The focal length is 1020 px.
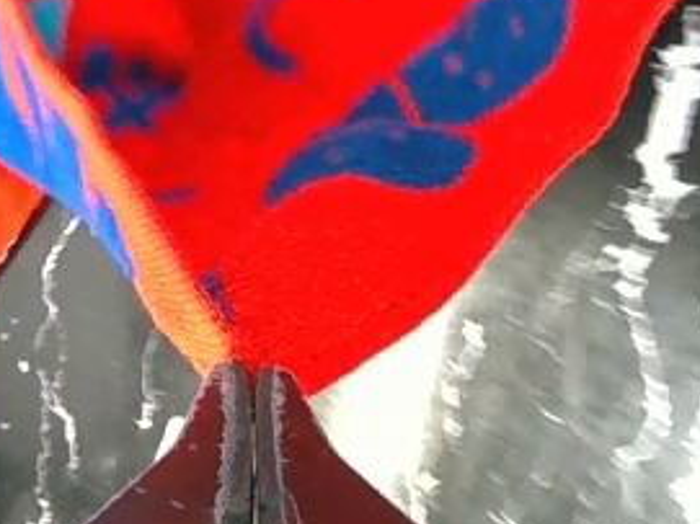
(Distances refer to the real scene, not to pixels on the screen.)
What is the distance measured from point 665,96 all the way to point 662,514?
0.124 meters

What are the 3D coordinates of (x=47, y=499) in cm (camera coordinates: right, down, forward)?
(-12.6, 9.9, 41.2)

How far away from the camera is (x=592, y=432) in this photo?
316 mm

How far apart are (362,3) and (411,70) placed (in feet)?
0.081

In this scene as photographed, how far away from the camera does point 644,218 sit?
0.989 ft

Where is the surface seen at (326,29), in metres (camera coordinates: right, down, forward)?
(-0.007, -0.069, 0.302)

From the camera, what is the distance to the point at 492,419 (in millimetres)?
329

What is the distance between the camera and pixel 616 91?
0.292 m

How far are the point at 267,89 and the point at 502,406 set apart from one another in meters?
0.124

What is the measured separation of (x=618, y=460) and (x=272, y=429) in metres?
0.221

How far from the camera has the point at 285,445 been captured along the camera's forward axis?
0.111 meters

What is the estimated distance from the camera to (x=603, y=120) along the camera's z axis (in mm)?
295

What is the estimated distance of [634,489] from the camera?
1.027 feet

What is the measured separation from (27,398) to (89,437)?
0.034 meters

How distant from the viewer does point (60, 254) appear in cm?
39.2

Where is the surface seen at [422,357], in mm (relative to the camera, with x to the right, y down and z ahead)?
(23, 31, 336)

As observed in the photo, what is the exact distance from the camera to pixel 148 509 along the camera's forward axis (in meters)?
0.092

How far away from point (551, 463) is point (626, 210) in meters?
0.082
